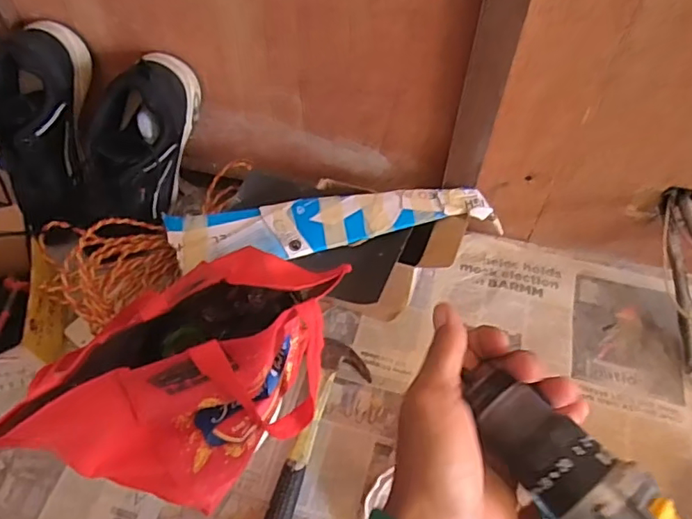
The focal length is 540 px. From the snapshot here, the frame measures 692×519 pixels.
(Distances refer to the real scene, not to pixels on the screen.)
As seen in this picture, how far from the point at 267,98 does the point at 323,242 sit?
19.3 cm

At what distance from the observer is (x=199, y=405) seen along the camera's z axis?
1.628 ft

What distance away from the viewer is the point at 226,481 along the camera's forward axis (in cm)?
53.3

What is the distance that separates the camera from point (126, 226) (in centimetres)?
65.3

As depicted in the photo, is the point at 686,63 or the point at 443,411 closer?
the point at 443,411

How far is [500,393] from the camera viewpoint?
320mm

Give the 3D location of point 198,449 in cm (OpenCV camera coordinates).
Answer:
(-13.9, 17.8, 50.6)

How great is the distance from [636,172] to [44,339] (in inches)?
27.83

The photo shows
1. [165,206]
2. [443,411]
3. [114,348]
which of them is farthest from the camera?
[165,206]

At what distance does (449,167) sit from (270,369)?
1.051 ft

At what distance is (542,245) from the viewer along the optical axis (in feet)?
2.486

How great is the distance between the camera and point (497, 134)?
628mm

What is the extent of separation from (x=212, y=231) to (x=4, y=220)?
0.894 ft

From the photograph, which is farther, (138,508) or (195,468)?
(138,508)

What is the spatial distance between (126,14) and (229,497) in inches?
21.48

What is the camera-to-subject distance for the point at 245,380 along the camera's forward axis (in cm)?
48.2

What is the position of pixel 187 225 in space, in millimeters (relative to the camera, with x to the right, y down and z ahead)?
(-191, -41, 645)

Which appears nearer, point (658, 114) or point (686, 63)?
point (686, 63)

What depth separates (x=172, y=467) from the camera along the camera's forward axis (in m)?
0.503

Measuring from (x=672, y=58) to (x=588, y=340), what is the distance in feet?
1.088

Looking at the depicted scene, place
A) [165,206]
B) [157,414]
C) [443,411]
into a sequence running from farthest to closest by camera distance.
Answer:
[165,206] > [157,414] > [443,411]

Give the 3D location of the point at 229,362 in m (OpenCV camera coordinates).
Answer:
(-0.098, 0.086, 0.452)

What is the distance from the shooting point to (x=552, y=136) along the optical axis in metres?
0.615
